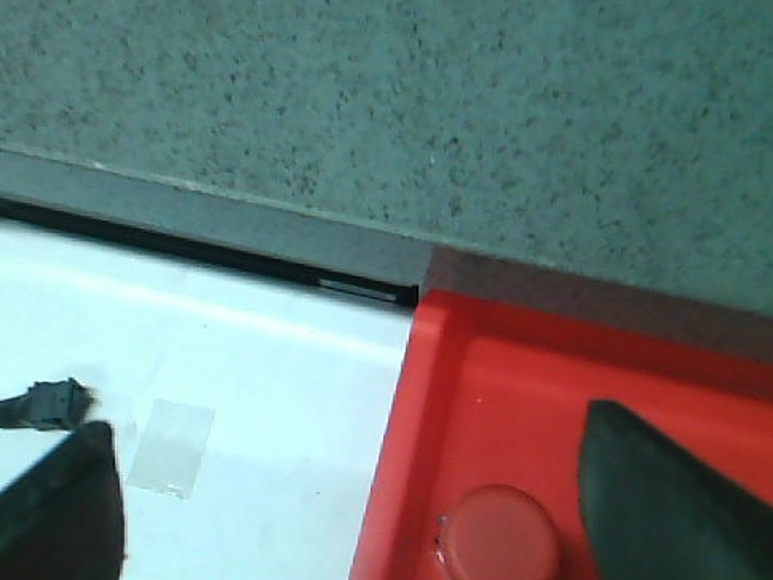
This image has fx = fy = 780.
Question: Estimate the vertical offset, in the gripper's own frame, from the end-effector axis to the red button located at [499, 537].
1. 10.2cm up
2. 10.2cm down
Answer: 2. 10.2cm down

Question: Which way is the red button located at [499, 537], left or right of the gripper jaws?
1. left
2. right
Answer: 2. right

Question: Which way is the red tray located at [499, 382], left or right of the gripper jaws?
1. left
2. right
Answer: 2. right

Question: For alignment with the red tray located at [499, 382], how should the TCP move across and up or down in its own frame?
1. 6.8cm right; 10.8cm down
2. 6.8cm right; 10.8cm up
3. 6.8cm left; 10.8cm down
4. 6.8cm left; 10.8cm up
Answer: 1. 6.8cm right; 10.8cm down

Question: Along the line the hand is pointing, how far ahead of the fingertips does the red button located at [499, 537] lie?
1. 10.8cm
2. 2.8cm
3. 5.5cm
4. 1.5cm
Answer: 1. 10.8cm

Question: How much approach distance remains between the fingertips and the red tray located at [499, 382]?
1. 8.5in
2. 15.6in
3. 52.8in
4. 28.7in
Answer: 1. 8.5in

